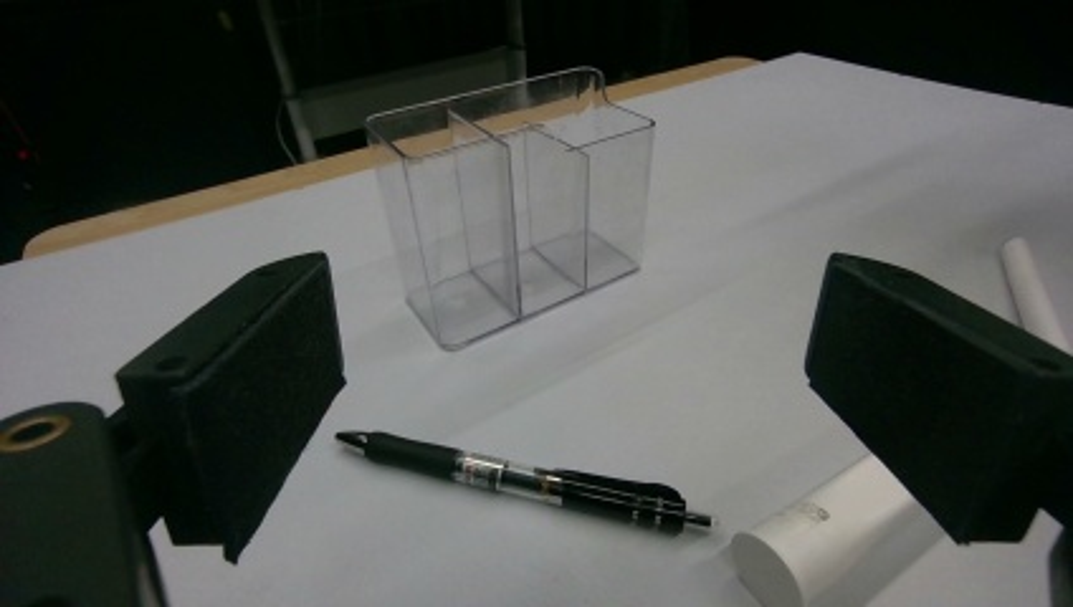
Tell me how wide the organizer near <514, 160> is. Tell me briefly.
The organizer near <514, 160> is roughly 13.1 cm across.
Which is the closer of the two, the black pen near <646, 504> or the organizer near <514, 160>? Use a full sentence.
Of the two, the black pen near <646, 504> and the organizer near <514, 160>, the one nearest the camera is the black pen.
